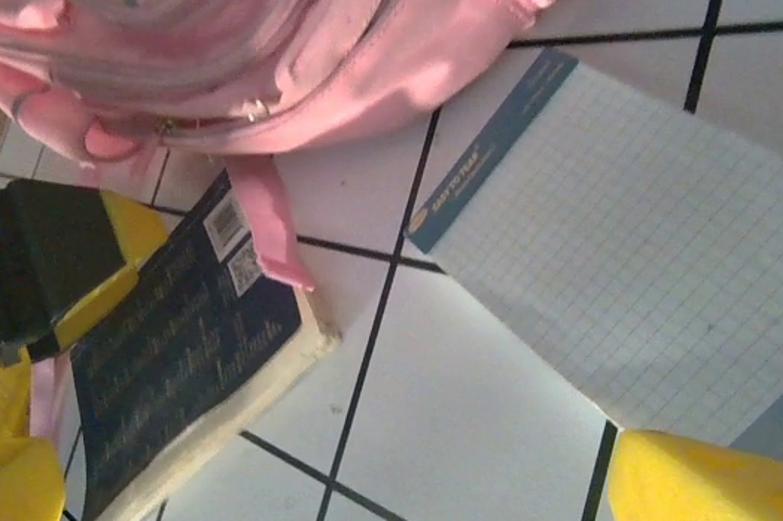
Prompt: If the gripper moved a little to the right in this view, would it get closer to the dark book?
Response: No.

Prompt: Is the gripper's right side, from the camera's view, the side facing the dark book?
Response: No.

